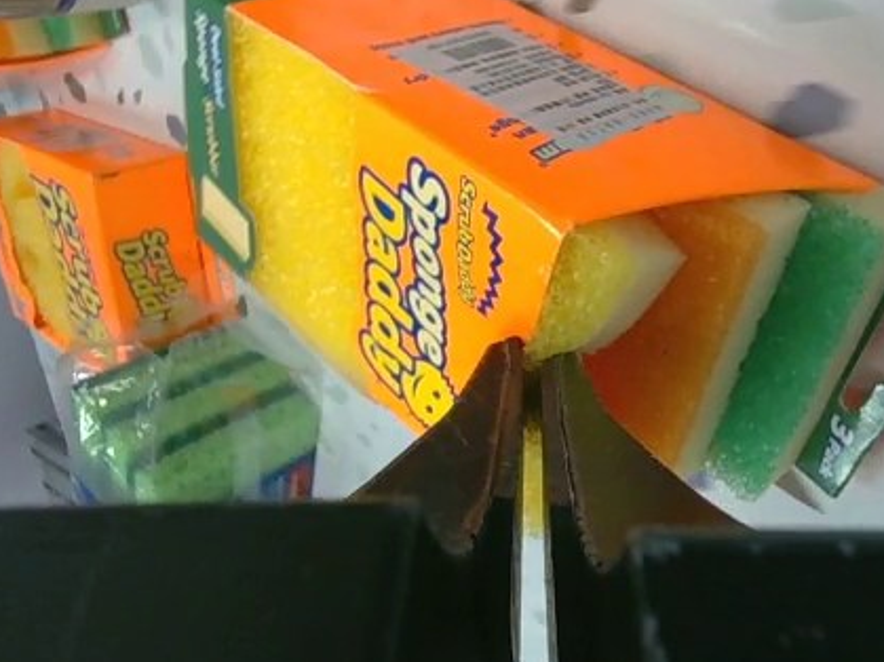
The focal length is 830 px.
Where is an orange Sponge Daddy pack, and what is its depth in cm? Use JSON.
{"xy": [429, 167], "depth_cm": 14.2}
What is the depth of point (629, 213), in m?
0.137
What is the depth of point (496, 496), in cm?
8.1
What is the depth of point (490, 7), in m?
0.194
